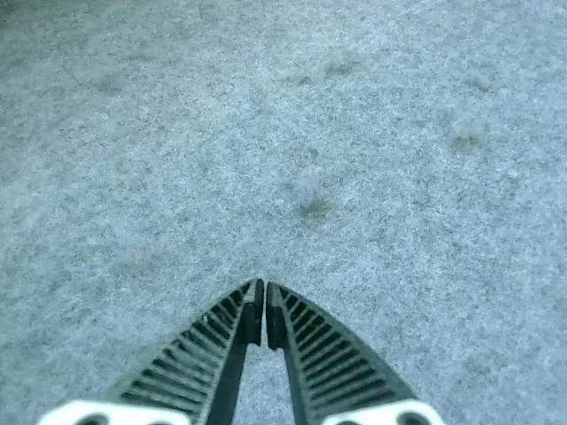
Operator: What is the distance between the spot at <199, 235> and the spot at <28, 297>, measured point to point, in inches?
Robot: 3.2 inches
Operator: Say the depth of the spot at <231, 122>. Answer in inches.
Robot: 9.5 inches
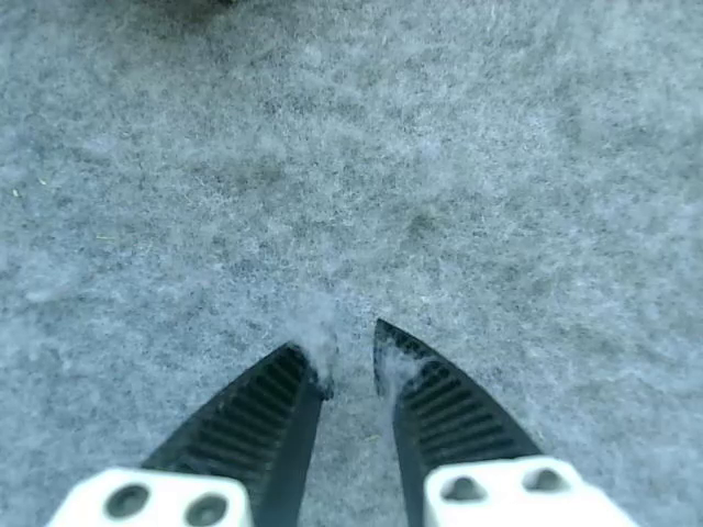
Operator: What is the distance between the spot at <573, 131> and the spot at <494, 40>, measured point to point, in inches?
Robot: 1.3 inches
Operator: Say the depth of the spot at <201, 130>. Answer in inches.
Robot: 5.5 inches
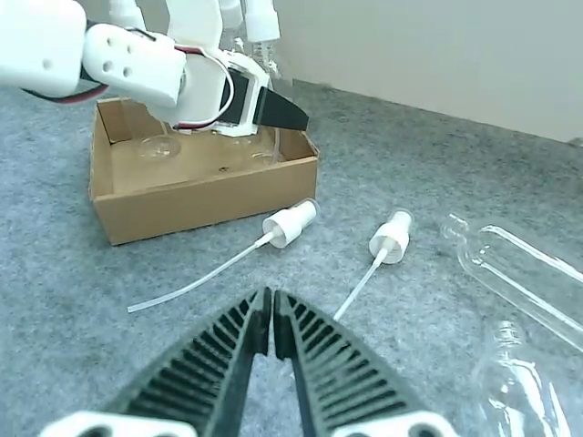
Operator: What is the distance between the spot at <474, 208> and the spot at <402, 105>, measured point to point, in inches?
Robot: 7.1 inches
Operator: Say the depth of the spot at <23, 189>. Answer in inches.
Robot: 13.1 inches
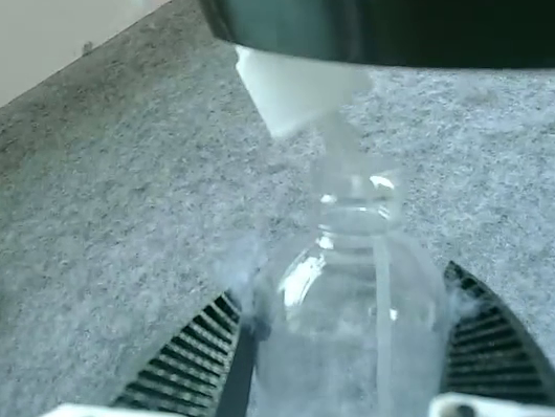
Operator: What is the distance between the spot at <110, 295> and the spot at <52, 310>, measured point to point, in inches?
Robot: 1.3 inches
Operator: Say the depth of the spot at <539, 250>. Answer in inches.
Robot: 8.5 inches
